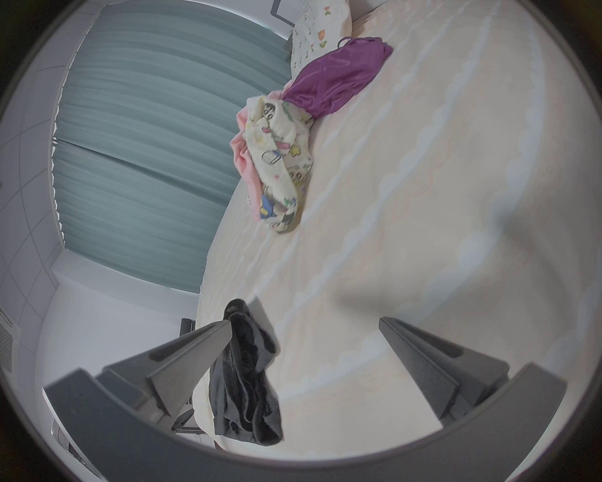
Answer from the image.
Q: What distance is the spot at column 324, row 377 from the camera at? A rough figure will do.
A: 11 cm
Q: I need to know: is the spot at column 279, row 160 over 44 cm from the camera? (yes/no)
A: no
Q: I'd like to know how much farther the spot at column 187, row 213 is than the spot at column 324, row 389 from where the camera is. A rough figure will do.
A: 145 cm
Q: Which is further off, the spot at column 199, row 232 or the spot at column 352, row 232?
A: the spot at column 199, row 232
Q: What's the camera depth reading for the spot at column 429, row 128? A rough figure will do.
A: 10 cm
Q: The spot at column 324, row 377 and the spot at column 187, row 213: distance? A rough figure will do.
A: 196 cm
